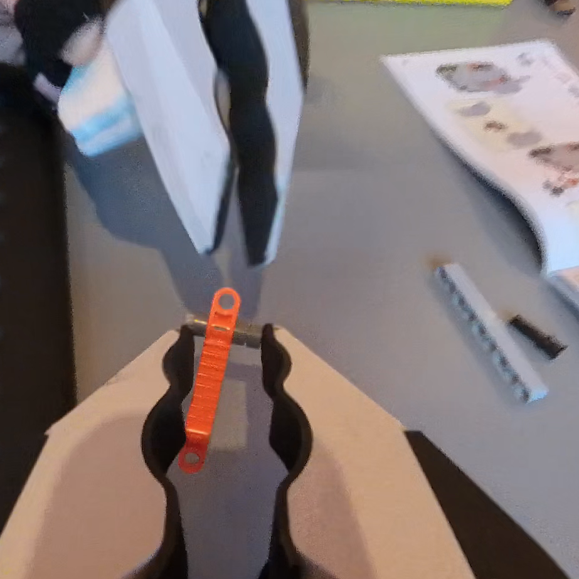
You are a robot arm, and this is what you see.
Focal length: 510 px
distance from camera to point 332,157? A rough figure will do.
11 inches
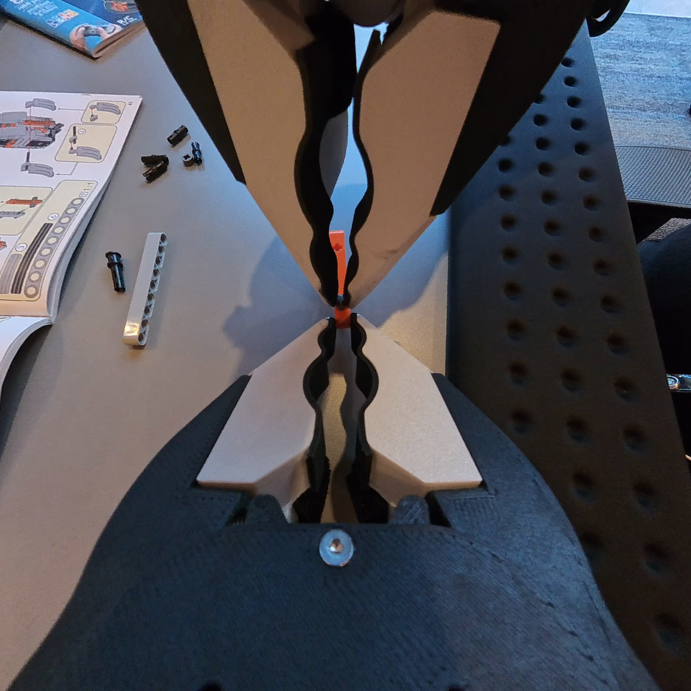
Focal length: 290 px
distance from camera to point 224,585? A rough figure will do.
2 inches
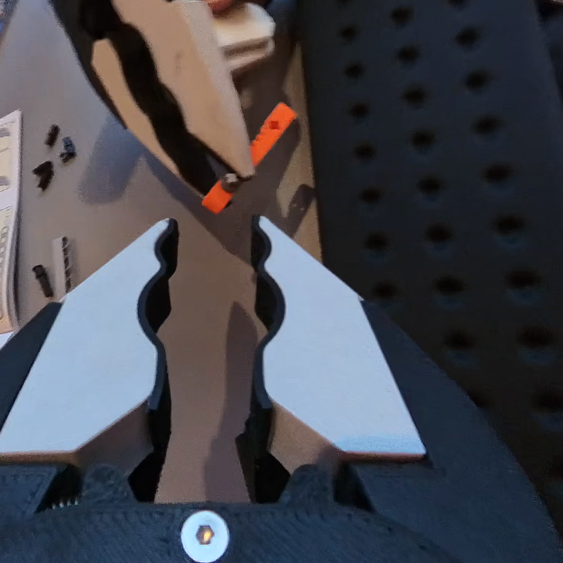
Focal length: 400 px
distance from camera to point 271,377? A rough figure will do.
3 inches
